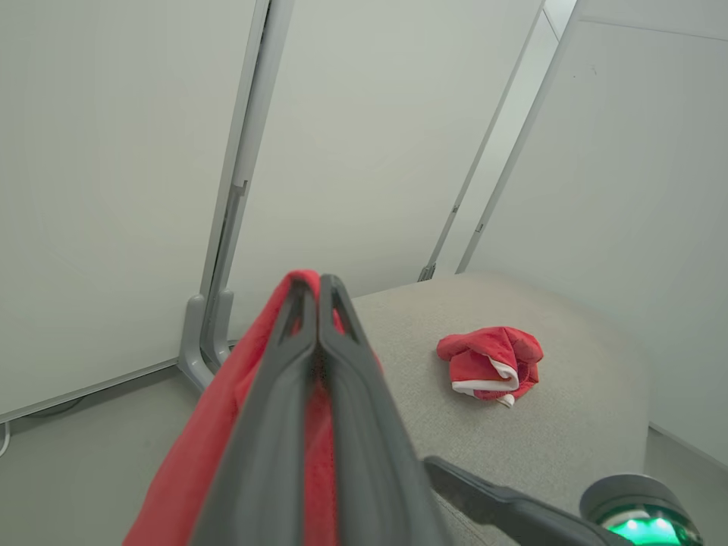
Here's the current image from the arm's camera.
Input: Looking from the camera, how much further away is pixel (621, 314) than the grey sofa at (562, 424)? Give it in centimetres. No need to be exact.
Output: Roughly 72 cm
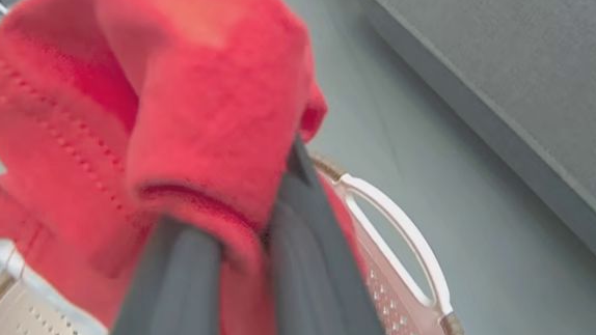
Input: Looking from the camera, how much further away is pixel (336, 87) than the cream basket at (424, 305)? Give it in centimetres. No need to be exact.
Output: Roughly 27 cm
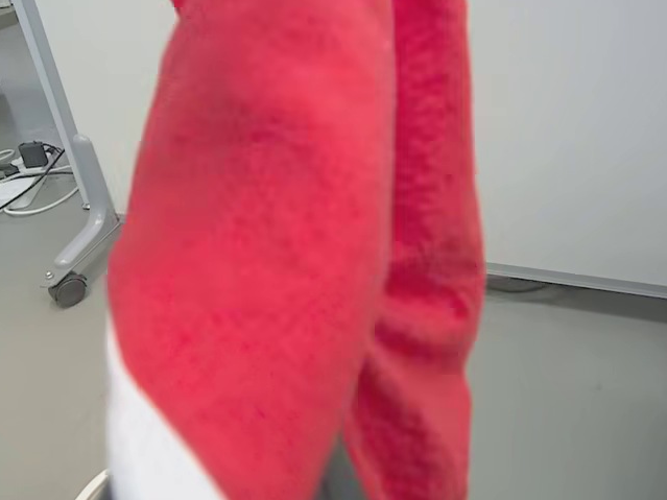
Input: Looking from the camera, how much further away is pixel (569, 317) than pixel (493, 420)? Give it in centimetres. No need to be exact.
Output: Roughly 14 cm
